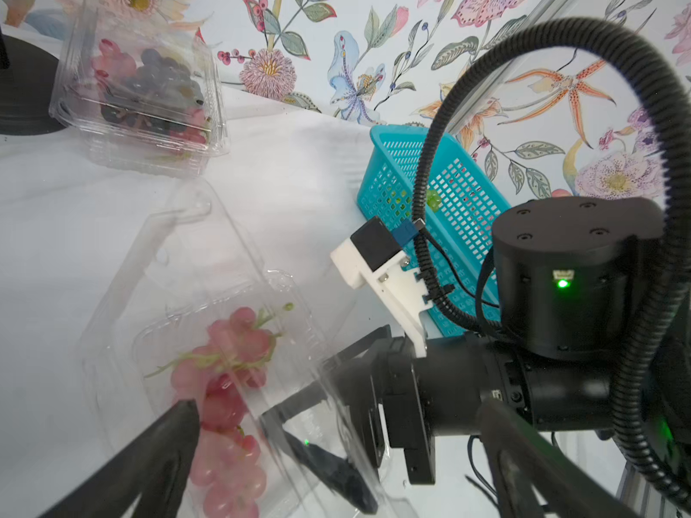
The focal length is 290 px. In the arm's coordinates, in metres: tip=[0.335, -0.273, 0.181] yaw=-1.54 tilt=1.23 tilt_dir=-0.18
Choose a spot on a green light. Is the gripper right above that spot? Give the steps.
Green light: pixel (563, 283)
Spot straight below the gripper: (220, 468)
Gap right in the image ≈ 0.079 m
Gap up in the image ≈ 0.048 m
Image right, in the arm's axes = (cos(yaw), sin(yaw)) = (cos(-1.54), sin(-1.54)) = (0.031, -1.000)
Image up, in the arm's axes = (-sin(yaw), cos(yaw)) = (1.000, 0.031)
Move = gap right × image right + gap up × image up = 0.079 × (0.031, -1.000) + 0.048 × (1.000, 0.031) = (0.050, -0.078) m
Target = tip + move = (0.335, -0.273) + (0.050, -0.078) = (0.385, -0.351) m
Length of the move = √(0.050² + (-0.078)²) = 0.093 m
Lined up (within 0.02 m)? 0.093 ≥ 0.02, so no
